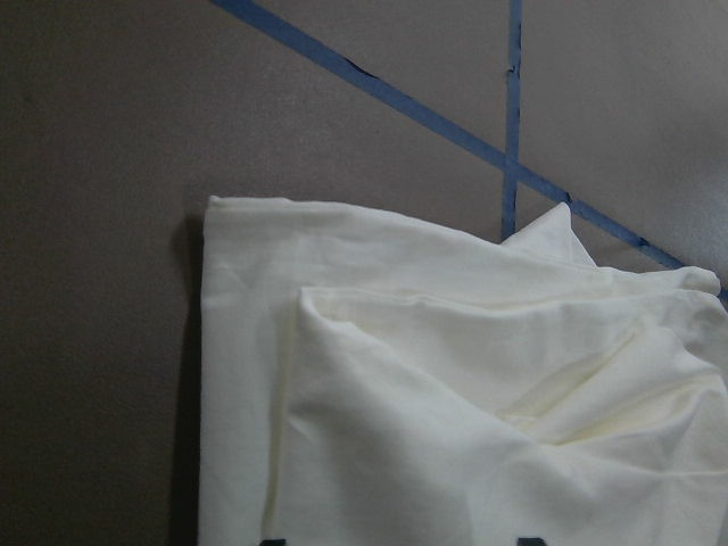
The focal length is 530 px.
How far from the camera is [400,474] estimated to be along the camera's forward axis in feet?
0.51

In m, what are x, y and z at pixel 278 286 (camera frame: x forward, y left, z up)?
(0.163, 0.027, -0.003)

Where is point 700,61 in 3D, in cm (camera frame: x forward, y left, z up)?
(46.2, -29.5, 18.8)

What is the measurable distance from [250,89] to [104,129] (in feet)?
0.17

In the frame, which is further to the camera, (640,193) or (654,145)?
(654,145)

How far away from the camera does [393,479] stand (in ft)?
0.51

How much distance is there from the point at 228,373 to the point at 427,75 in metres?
0.16

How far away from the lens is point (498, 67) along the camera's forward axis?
276mm

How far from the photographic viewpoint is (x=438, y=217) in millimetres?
229

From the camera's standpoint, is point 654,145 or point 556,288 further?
point 654,145

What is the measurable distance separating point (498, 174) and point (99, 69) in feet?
0.58

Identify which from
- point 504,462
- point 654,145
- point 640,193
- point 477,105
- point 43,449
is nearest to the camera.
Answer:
point 43,449

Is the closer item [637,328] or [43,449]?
[43,449]

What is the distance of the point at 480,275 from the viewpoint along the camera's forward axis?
0.21 metres

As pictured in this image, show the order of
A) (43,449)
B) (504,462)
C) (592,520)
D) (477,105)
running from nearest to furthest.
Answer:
1. (43,449)
2. (504,462)
3. (592,520)
4. (477,105)

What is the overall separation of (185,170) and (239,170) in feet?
0.06

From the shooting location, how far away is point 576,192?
0.982 feet

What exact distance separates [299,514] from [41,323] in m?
0.09

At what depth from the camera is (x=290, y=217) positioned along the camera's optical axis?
167 mm

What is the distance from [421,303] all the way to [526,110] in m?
0.15

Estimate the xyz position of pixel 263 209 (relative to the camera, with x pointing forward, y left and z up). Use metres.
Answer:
(0.164, 0.031, 0.021)

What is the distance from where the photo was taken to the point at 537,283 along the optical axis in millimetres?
235

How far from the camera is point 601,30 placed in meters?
0.36
